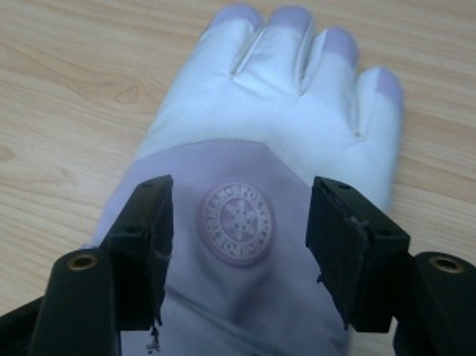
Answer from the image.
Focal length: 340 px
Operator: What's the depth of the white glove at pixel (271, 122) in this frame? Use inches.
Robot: 4.8
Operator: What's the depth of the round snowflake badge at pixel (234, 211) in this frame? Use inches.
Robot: 4.0
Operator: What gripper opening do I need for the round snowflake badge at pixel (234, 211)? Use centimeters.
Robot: 2.2
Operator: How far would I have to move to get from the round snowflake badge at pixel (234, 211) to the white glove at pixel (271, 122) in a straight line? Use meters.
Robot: 0.040
